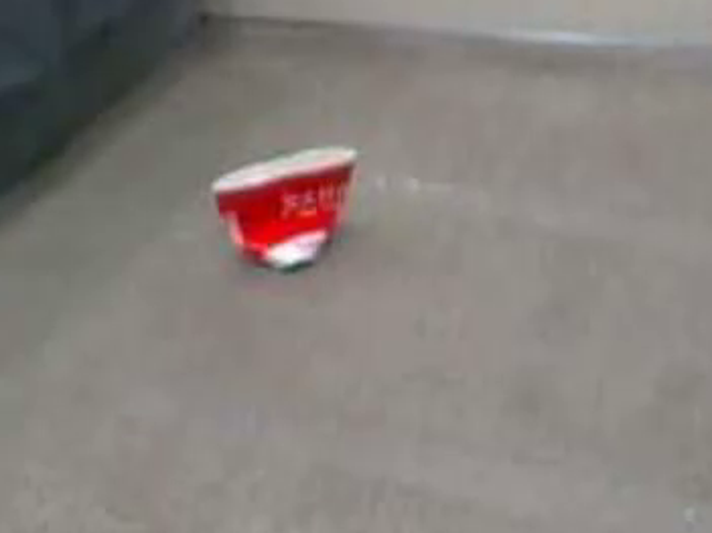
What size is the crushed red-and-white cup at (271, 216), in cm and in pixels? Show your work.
Real span ~ 13.2 cm
Edges: (228, 227), (346, 198)
Span in pixels = sqrt((346 - 228)**2 + (227 - 198)**2) = 122 px
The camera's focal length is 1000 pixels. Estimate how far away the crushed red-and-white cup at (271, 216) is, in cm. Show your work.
Depth = focal length * real span / span in pixels = 1000 * 13.2 / 122 = 108.2 cm
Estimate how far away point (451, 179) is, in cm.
122.1
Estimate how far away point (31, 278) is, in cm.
112.9
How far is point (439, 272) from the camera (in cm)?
105.8
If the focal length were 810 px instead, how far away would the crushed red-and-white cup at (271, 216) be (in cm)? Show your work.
Depth = focal length * real span / span in pixels = 810 * 13.2 / 122 = 87.6 cm
